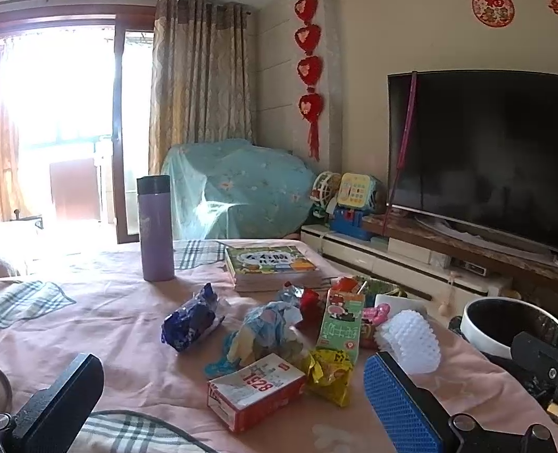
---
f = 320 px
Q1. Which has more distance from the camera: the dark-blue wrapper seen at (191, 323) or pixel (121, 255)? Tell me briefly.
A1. Pixel (121, 255), I'd say.

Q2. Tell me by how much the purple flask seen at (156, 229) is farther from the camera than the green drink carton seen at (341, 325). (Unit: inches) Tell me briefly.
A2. It's 7.3in farther away.

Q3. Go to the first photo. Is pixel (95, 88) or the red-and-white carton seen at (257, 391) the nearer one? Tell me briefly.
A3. The red-and-white carton seen at (257, 391) is closest.

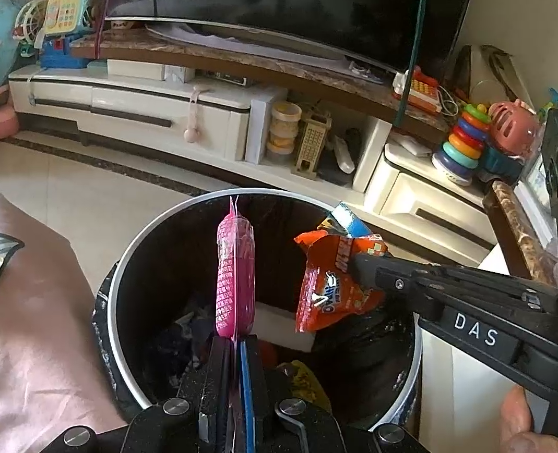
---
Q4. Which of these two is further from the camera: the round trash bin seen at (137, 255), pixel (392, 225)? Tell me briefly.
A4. Pixel (392, 225) is the more distant one.

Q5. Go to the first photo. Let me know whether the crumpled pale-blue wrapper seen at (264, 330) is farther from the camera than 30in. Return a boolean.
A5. false

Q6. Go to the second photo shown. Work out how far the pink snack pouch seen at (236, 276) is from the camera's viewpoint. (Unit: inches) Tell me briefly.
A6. Around 4.7in.

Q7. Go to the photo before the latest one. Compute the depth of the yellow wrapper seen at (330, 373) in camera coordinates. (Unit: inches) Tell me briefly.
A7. 10.8in from the camera.

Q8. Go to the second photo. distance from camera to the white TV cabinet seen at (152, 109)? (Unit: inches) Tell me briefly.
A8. It's roughly 36.5in from the lens.

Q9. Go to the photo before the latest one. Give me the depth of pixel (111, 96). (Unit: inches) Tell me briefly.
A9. Maybe 84.7in.

